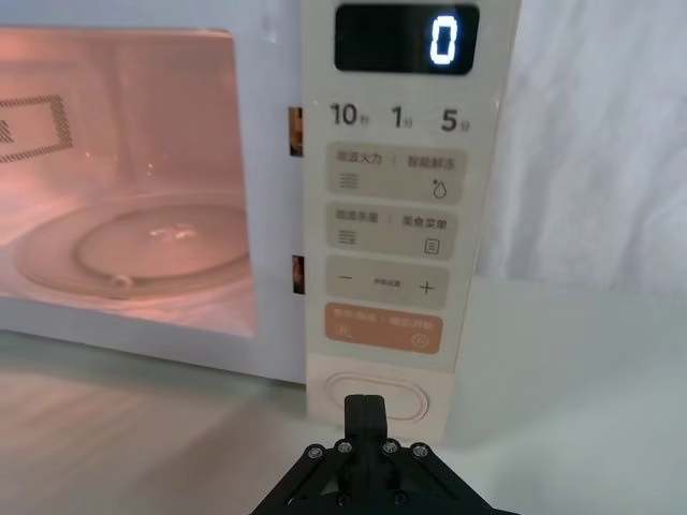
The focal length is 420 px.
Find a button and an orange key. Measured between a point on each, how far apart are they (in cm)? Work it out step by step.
Button: pixel (405, 401), depth ≈ 23.0 cm
Orange key: pixel (380, 328), depth ≈ 21.2 cm
Difference in the image plane ≈ 4.5 cm
Depth difference = 23.0 − 21.2 = 1.8 cm
Distance = √(difference in the image plane² + depth difference²) = √(4.5² + 1.8²) = 4.8 cm
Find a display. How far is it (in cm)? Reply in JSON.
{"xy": [406, 38], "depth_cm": 15.5}
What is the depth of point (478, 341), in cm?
35.3
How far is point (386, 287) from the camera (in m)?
0.20
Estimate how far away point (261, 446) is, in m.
0.25
